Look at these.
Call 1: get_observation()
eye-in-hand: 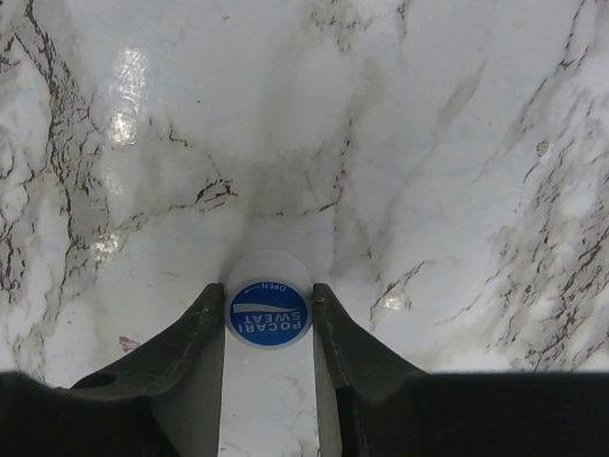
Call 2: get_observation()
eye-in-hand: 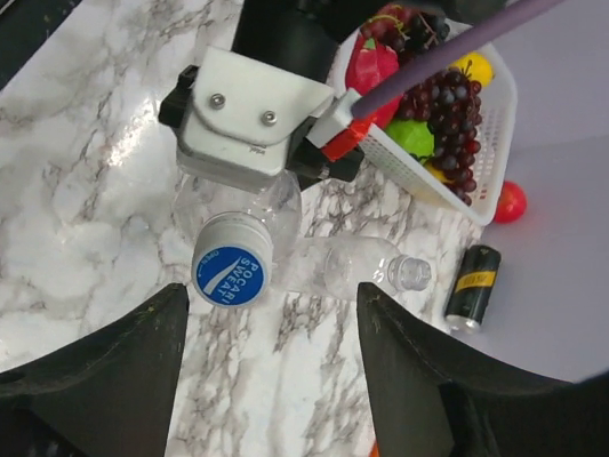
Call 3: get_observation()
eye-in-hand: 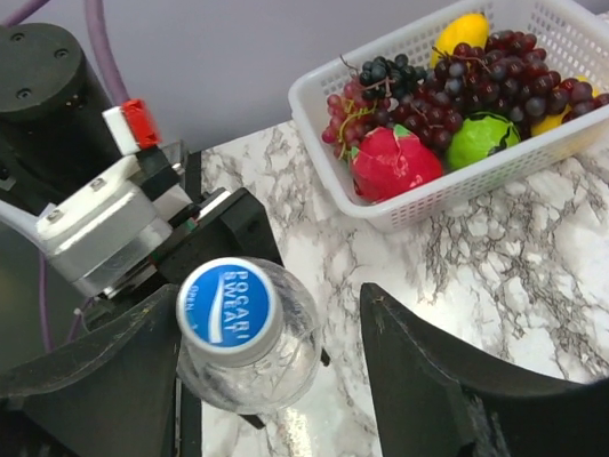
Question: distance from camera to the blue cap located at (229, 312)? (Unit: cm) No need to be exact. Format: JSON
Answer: {"value_cm": 12}

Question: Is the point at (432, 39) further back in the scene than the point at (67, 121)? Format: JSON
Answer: {"value": true}

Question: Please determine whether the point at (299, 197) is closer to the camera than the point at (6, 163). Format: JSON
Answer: {"value": false}

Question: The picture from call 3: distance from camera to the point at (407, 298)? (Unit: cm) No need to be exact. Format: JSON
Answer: {"value_cm": 51}

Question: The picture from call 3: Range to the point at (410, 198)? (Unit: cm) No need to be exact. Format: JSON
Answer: {"value_cm": 45}

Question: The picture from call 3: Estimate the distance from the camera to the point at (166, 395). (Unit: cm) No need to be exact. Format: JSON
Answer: {"value_cm": 12}

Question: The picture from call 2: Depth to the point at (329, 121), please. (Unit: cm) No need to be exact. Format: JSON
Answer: {"value_cm": 16}

